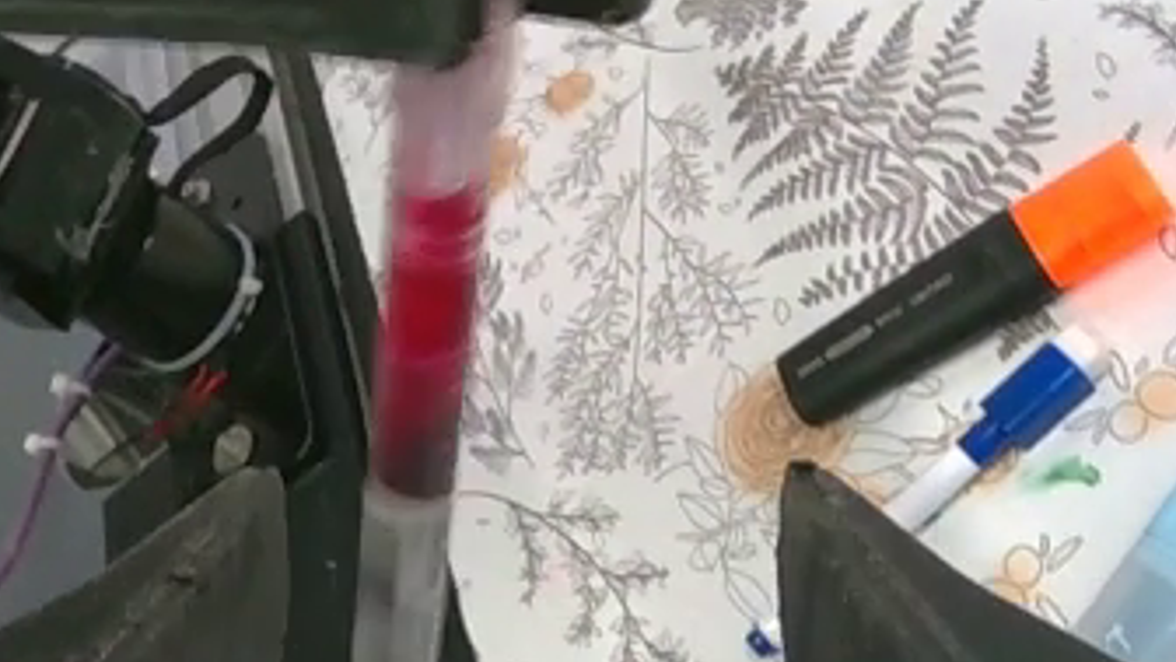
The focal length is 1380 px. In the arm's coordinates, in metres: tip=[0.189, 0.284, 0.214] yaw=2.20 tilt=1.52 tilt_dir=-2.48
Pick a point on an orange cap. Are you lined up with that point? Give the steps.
Orange cap: pixel (1079, 222)
Going straight down, the gripper lands at: (534, 500)
Error right in the image ≈ 0.036 m
Error up in the image ≈ 0.145 m
Image right, in the arm's axes = (cos(yaw), sin(yaw)) = (cos(2.20), sin(2.20)) = (-0.589, 0.808)
Image up, in the arm's axes = (-sin(yaw), cos(yaw)) = (-0.808, -0.589)
Move = error right × image right + error up × image up = 0.036 × (-0.589, 0.808) + 0.145 × (-0.808, -0.589) = (-0.138, -0.056) m
New position = tip + move = (0.189, 0.284) + (-0.138, -0.056) = (0.051, 0.228) m
Distance to move = √((-0.138)² + (-0.056)²) = 0.149 m
Lined up (within 0.02 m)? 0.149 ≥ 0.02, so no
